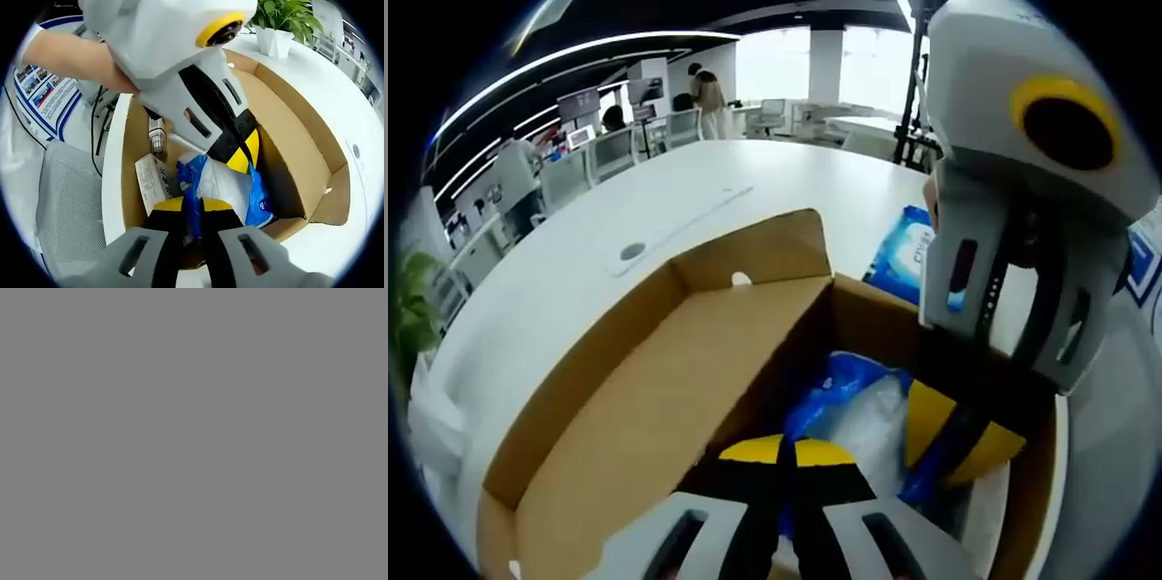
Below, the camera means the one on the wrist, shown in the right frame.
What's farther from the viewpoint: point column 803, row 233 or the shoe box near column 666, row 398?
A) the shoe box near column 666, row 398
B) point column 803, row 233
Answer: B
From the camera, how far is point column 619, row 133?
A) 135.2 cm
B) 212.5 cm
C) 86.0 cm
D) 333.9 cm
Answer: A
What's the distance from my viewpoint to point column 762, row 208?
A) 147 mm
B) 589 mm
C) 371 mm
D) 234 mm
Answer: C
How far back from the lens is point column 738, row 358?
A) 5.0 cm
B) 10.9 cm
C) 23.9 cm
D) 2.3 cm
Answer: B
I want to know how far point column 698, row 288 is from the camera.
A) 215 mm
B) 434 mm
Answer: A
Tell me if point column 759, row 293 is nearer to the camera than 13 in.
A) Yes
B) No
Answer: A
